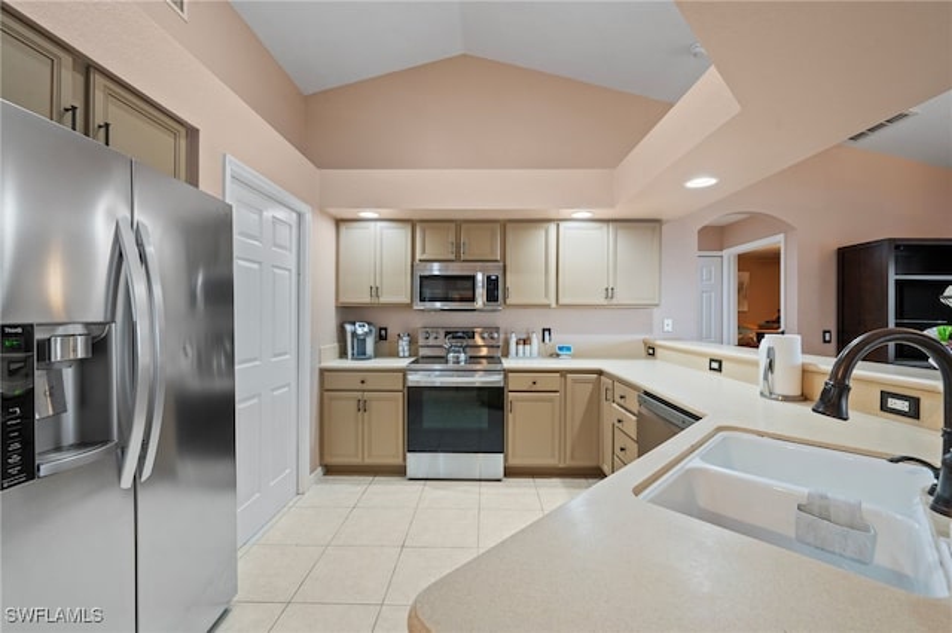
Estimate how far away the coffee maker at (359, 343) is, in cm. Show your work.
Endpoints: (359, 321), (359, 360)
Real span ≈ 32.9 cm
Apparent span = 360 − 321 = 39 px
Focal length ≈ 420 px
Depth = focal length × real span / apparent span = 420 × 32.9 / 39 = 354.3 cm
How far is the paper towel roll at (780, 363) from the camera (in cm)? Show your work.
Endpoints: (780, 334), (780, 400)
Real span ≈ 31.2 cm
Apparent span = 400 − 334 = 66 px
Depth = focal length × real span / apparent span = 420 × 31.2 / 66 = 198.5 cm
